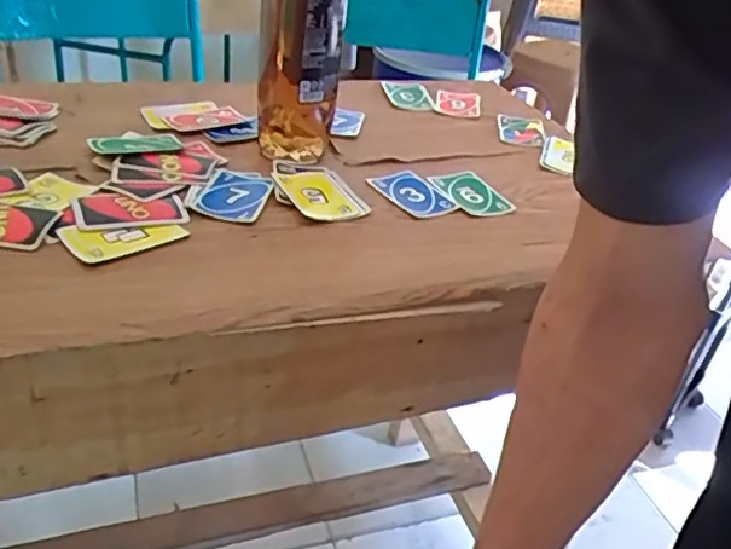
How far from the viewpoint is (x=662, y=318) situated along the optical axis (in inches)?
13.34

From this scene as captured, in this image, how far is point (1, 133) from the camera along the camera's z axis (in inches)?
25.49

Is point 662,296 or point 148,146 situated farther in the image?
point 148,146

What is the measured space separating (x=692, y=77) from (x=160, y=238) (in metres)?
0.40

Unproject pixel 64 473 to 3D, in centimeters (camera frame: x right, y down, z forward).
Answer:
(-21.8, 14.4, 49.7)

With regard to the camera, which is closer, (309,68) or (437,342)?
(437,342)

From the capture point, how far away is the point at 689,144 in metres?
0.28

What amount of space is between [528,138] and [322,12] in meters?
0.32

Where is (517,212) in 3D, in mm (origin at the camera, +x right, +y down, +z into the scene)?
(145, -59, 651)

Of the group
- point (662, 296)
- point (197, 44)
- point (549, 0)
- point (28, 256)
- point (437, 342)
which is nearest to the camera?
point (662, 296)

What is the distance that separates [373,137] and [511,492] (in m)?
0.48

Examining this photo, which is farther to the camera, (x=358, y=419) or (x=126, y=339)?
(x=358, y=419)

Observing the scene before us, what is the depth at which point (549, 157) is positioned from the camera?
30.68 inches

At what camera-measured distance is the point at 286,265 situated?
52.7 centimetres

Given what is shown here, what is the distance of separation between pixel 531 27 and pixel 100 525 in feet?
7.12

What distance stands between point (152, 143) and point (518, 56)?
1.81 m

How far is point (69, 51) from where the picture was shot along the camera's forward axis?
1.78 m

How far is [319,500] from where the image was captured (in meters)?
0.98

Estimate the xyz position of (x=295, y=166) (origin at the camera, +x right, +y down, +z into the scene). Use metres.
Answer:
(-0.069, -0.106, 0.674)

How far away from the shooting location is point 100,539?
882mm

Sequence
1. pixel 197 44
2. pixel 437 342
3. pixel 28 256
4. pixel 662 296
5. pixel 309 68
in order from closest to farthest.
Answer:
pixel 662 296, pixel 28 256, pixel 437 342, pixel 309 68, pixel 197 44

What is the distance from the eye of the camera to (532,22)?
244.7 centimetres

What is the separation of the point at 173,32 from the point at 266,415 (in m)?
1.34
